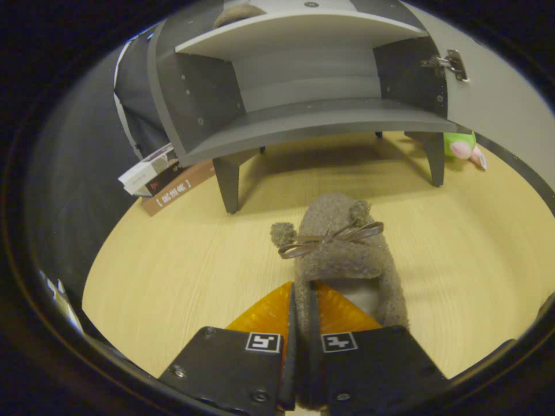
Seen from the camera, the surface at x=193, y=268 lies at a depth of 23 centimetres.
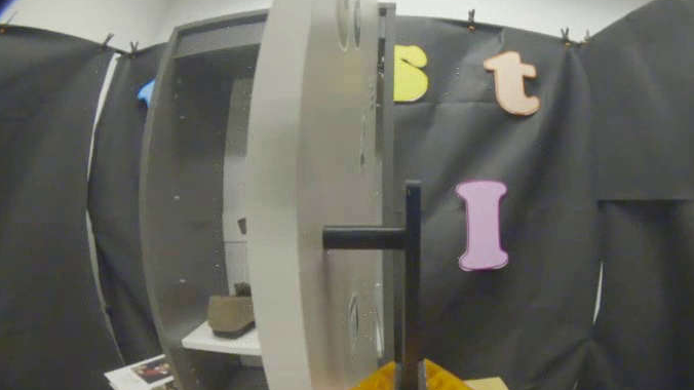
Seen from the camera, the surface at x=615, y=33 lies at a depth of 67 centimetres.
